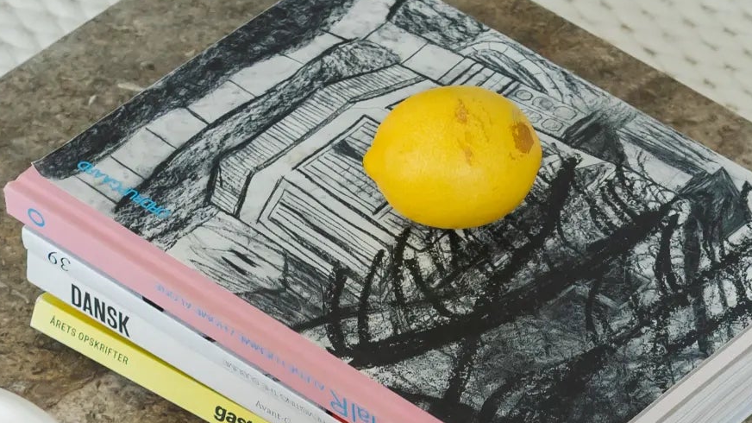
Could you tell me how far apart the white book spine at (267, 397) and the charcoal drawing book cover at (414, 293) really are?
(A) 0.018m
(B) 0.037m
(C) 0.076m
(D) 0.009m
C

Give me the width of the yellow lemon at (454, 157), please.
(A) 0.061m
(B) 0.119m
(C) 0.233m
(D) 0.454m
A

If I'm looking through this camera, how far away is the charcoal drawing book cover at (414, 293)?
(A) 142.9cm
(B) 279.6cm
A

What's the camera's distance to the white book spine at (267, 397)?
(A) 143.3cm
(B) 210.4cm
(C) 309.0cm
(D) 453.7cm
A

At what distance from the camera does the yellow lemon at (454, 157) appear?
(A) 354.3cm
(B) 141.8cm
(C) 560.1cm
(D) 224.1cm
B

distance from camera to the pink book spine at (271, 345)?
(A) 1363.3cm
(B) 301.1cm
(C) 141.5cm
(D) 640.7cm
C

